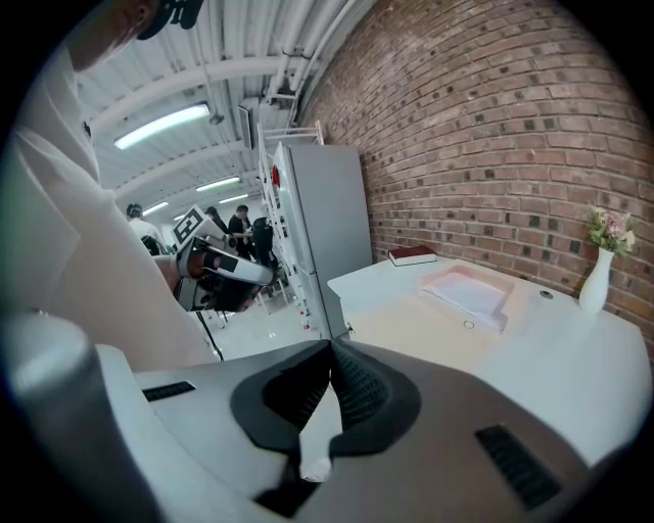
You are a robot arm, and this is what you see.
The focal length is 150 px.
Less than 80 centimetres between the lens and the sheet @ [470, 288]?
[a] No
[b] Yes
b
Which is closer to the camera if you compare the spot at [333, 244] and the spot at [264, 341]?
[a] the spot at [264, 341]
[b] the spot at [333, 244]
b
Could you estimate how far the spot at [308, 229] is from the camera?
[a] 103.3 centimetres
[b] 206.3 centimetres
a
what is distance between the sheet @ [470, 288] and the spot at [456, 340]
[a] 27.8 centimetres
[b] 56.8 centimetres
a
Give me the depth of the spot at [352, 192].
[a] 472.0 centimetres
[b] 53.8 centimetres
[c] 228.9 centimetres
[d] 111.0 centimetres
d
